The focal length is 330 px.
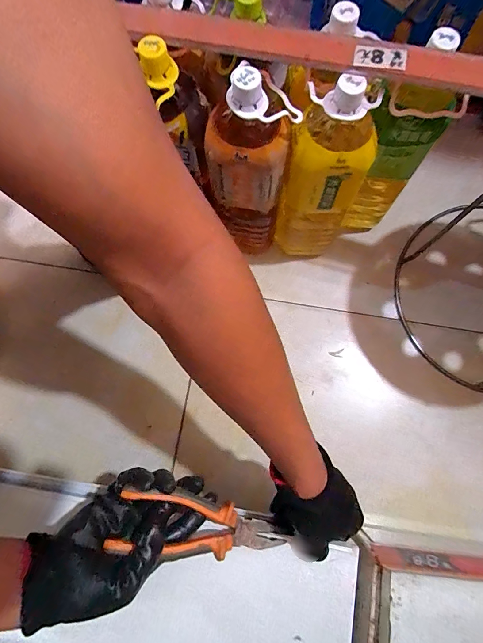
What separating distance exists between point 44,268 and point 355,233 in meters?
0.589

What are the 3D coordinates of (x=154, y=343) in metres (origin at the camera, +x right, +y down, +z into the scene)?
(-0.157, 0.042, 0.595)

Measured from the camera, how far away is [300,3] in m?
0.470

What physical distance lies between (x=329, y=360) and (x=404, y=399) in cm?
14.3

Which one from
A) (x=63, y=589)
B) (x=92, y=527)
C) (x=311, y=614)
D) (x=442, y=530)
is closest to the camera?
(x=63, y=589)

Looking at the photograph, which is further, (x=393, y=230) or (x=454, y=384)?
(x=393, y=230)

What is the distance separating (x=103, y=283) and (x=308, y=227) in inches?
15.07

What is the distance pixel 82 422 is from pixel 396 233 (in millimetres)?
664

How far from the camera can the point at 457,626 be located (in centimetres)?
35.2

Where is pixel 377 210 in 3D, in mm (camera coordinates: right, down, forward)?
(233, -188, 566)

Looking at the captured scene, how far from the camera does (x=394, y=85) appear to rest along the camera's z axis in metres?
0.354

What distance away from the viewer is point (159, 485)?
1.111 ft

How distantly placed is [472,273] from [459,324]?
10.7 centimetres

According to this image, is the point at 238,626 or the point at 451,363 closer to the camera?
the point at 238,626

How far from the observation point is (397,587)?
361 millimetres

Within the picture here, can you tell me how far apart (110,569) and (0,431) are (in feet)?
1.258

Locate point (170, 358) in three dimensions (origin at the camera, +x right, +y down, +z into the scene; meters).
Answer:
(-0.126, 0.068, 0.585)

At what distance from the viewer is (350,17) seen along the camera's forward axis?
0.371 m

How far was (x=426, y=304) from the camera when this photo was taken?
0.592 m

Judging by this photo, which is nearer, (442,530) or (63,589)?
(63,589)

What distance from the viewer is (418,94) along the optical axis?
36.4cm

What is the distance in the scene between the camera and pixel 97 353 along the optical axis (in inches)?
23.37

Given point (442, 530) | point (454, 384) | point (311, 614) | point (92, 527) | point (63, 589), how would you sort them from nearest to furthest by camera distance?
point (63, 589) < point (92, 527) < point (311, 614) < point (442, 530) < point (454, 384)
